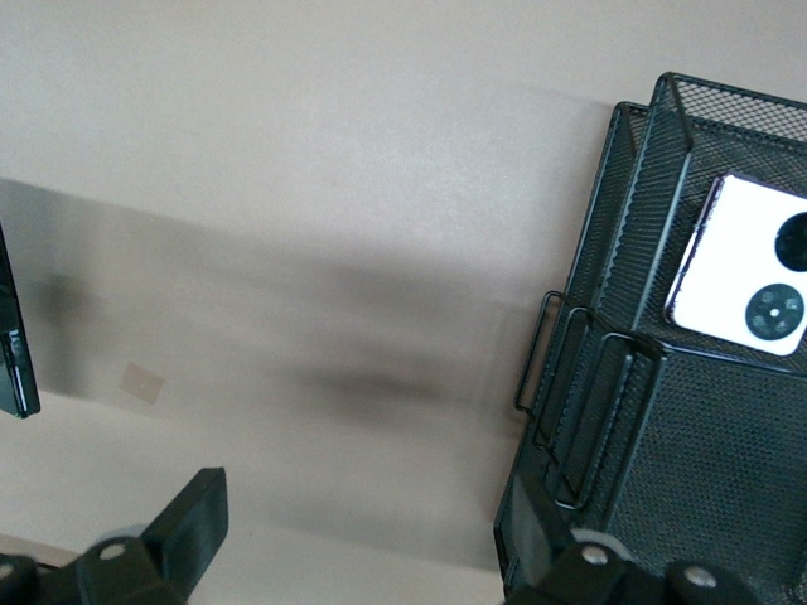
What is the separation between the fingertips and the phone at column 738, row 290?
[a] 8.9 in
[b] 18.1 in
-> a
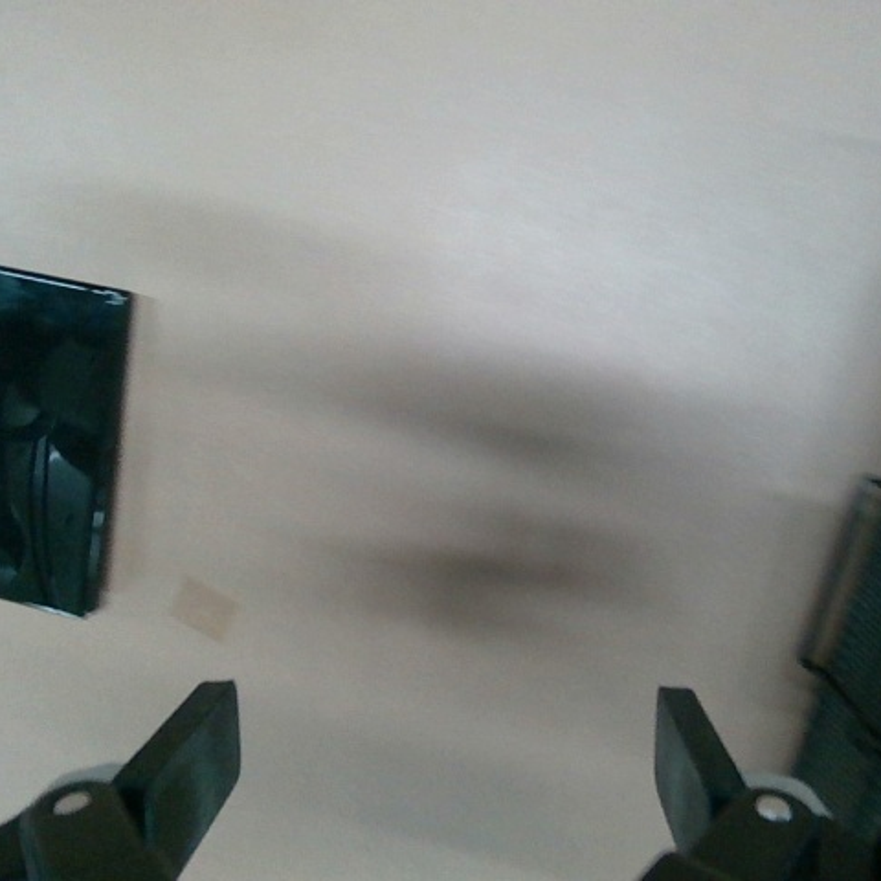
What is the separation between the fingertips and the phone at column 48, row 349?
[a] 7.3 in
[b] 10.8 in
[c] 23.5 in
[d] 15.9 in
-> b
